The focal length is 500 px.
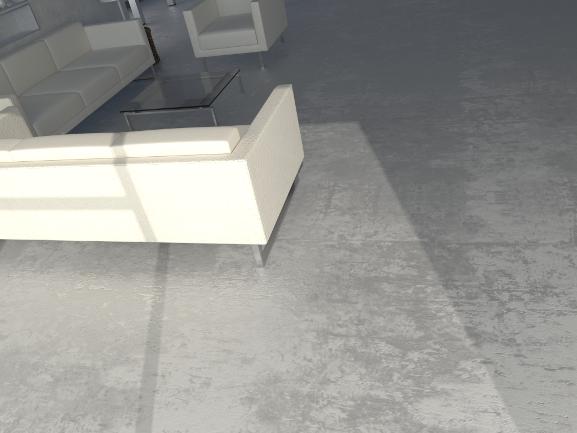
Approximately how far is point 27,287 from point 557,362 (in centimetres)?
241

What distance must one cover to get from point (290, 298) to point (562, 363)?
1.04 m

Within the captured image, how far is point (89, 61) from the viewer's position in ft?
15.0

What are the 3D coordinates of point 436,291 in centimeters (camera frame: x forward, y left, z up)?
(205, -61, -31)

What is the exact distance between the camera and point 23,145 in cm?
239

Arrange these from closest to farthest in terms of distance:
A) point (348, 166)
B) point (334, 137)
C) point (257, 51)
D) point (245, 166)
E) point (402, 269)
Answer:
point (245, 166)
point (402, 269)
point (348, 166)
point (334, 137)
point (257, 51)

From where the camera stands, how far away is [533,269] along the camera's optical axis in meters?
2.06

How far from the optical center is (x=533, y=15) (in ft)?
15.2

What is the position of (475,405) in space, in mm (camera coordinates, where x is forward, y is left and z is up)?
(1617, -606, -610)

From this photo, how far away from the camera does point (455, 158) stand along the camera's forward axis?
2.86 meters

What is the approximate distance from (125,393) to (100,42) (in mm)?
4034

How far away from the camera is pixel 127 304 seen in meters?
2.32

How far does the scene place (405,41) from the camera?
4.66 metres

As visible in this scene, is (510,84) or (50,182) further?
(510,84)

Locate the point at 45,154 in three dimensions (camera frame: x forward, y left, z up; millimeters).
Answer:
(2331, 1134, 291)

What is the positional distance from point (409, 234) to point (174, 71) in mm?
3648

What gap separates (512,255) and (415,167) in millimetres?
865

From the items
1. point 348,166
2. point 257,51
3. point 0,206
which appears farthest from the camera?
point 257,51

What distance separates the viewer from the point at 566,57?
3.72 metres

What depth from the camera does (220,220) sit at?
223 centimetres

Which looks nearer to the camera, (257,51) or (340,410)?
(340,410)

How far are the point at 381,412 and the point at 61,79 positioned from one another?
388 centimetres
